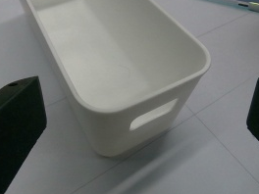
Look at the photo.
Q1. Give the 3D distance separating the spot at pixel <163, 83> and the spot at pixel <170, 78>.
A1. 0.6 inches

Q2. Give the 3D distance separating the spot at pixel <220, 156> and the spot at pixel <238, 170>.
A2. 0.8 inches

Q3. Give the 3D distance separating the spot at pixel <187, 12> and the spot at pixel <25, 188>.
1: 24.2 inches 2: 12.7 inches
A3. 2

